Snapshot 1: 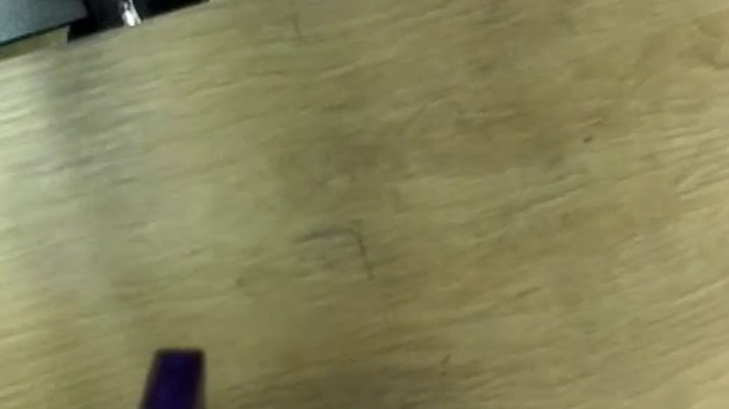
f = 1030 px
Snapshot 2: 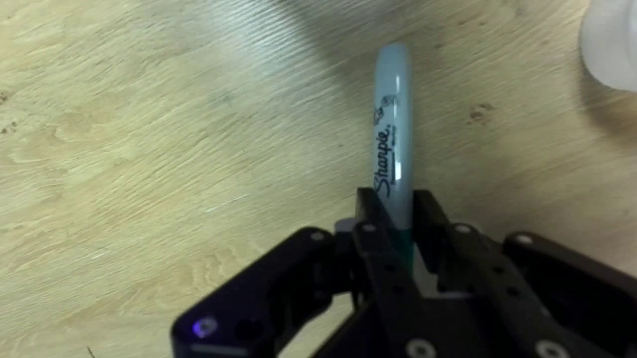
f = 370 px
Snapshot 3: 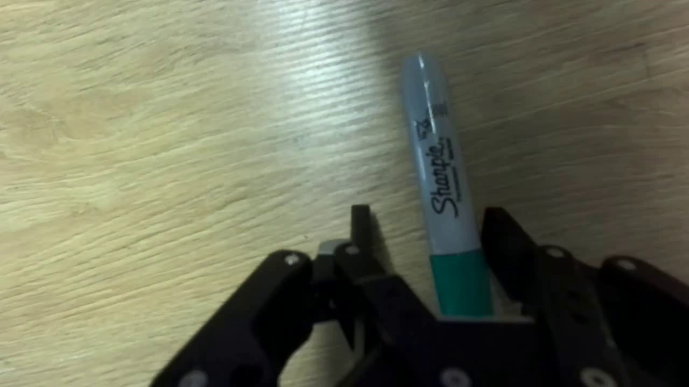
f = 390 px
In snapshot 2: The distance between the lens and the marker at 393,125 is seventeen centimetres.
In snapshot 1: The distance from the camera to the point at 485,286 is thirty-two centimetres.
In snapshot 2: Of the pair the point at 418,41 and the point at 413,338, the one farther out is the point at 418,41.
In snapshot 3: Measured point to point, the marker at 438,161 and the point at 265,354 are ten centimetres apart.
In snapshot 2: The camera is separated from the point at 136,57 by thirty centimetres.
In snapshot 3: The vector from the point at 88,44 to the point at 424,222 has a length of nineteen centimetres.
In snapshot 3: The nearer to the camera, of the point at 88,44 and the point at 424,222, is the point at 424,222.
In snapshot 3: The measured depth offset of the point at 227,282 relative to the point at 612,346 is eleven centimetres.
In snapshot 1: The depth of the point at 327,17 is thirty-one centimetres.
